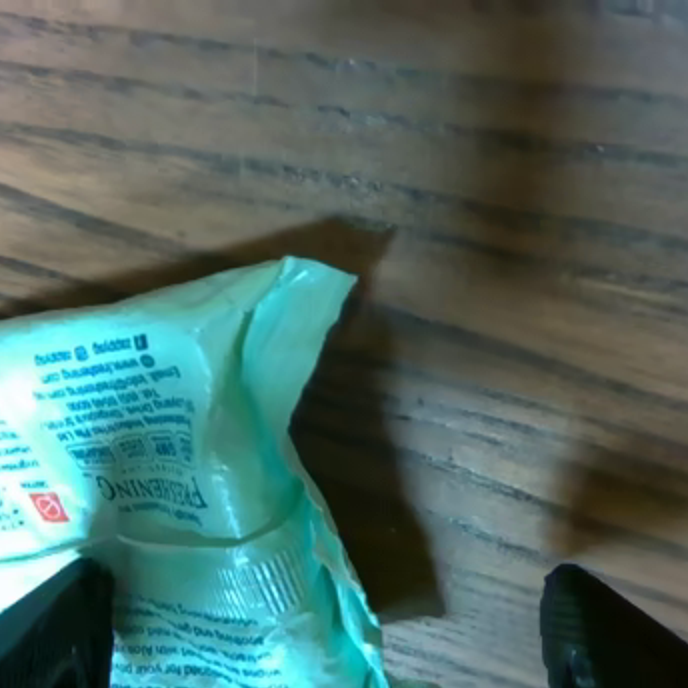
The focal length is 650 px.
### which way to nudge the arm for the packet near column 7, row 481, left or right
That's left.

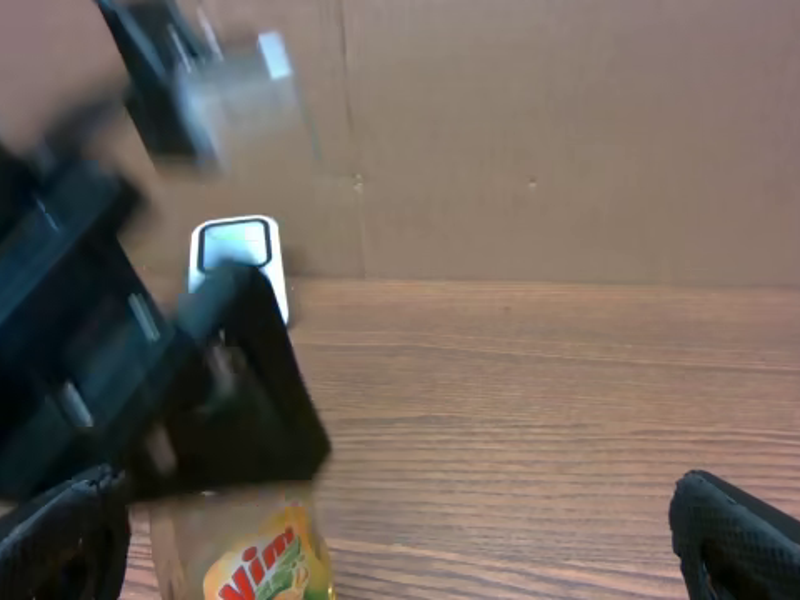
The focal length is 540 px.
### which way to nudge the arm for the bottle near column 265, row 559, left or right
That's left.

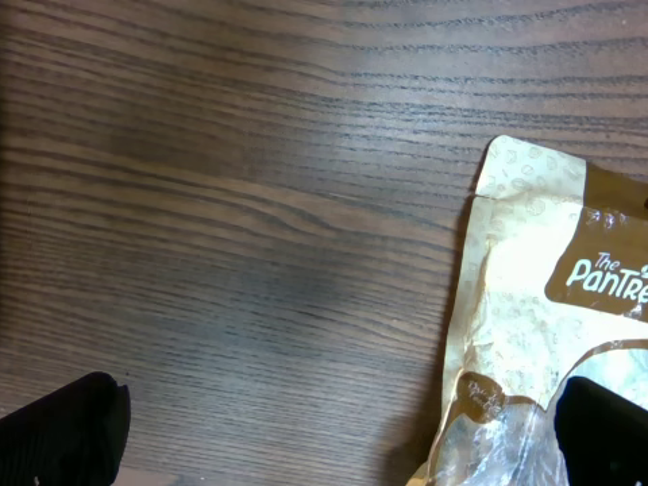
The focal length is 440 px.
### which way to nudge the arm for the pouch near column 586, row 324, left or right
That's right.

